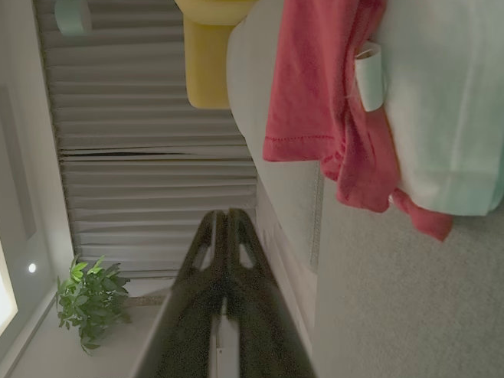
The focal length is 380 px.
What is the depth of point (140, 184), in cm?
392.9
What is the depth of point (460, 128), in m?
0.150
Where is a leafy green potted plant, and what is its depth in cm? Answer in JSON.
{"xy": [93, 299], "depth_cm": 357.8}
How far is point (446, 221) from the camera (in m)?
0.163
